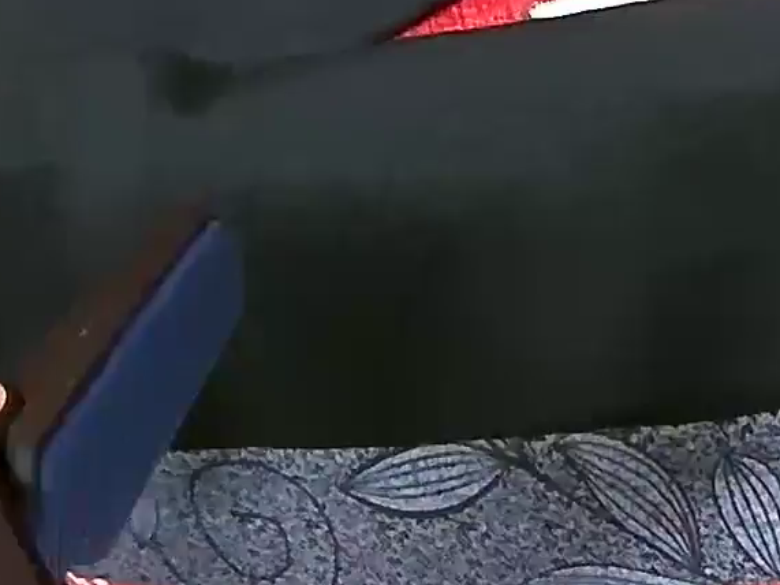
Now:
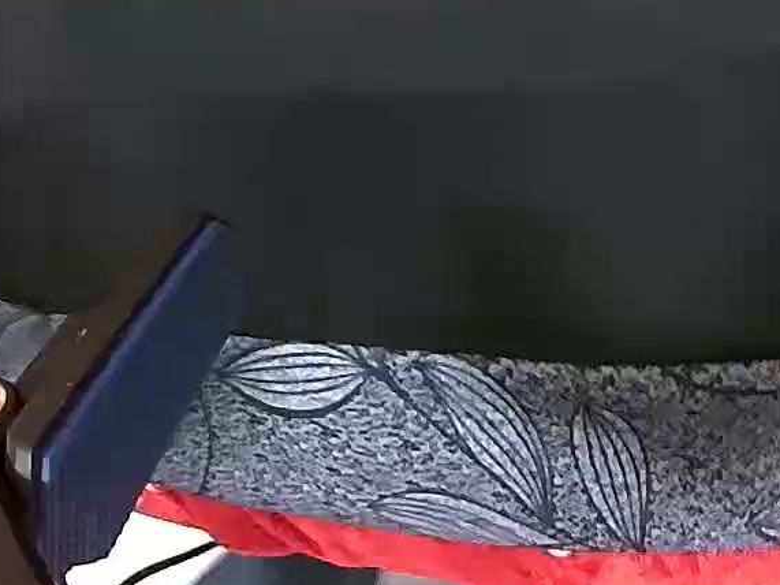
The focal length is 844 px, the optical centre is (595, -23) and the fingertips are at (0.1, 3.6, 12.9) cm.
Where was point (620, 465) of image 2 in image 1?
[762, 505]
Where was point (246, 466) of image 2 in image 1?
[378, 572]
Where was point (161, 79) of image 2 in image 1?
[260, 207]
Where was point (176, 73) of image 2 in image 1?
[277, 199]
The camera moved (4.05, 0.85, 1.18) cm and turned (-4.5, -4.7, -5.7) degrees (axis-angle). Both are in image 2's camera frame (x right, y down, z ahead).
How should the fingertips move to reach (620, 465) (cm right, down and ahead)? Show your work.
Same point in image 1: (762, 505)
Lens distortion: too large to triangulate
Estimated depth: about 18.5 cm
Right of the camera: about 0.6 cm
Down from the camera: about 12.2 cm
Offset = (right, down, depth) - fingertips = (0.6, 12.2, 18.5) - (0.1, 3.6, 12.9) = (0.5, 8.6, 5.6) cm
Between the fingers? no
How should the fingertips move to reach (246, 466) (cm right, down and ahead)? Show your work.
Same point in image 1: (378, 572)
Lens distortion: too large to triangulate
Estimated depth: about 20.9 cm
Right of the camera: about -10.6 cm
Down from the camera: about 14.9 cm
Offset = (right, down, depth) - fingertips = (-10.6, 14.9, 20.9) - (0.1, 3.6, 12.9) = (-10.7, 11.3, 8.0) cm
Between the fingers? no
